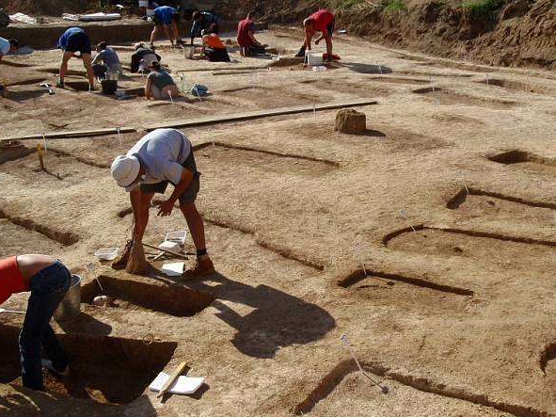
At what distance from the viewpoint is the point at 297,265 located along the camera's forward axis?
5.66 metres

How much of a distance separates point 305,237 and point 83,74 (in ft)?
33.9

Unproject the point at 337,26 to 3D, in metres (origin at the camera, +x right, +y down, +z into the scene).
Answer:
(1.93, -5.94, 22.32)

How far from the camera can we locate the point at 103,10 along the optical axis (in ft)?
88.6

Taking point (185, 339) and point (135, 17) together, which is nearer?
point (185, 339)

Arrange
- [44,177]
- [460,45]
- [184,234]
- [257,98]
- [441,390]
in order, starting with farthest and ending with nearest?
[460,45]
[257,98]
[44,177]
[184,234]
[441,390]

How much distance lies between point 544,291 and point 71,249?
3940 millimetres

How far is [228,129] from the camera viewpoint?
10.1 meters

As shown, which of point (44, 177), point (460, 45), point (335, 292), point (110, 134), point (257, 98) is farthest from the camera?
point (460, 45)

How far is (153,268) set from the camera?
222 inches

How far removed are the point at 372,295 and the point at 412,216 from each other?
1.59 meters

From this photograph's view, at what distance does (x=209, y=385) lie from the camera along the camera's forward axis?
160 inches

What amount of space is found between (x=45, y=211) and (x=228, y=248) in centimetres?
220

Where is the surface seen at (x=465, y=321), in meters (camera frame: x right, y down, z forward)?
(1.25, 0.76, 4.68)

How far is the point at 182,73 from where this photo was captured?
14.5 m

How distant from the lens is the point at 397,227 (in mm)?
6321

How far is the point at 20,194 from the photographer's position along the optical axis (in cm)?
761

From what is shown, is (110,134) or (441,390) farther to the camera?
(110,134)

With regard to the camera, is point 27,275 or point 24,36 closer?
point 27,275

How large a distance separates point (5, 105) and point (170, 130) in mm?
7685

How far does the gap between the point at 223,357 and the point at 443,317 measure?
1.54m

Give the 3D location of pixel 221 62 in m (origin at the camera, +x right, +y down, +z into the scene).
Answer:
(-1.40, -3.62, 16.82)

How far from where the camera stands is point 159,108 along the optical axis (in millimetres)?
11454
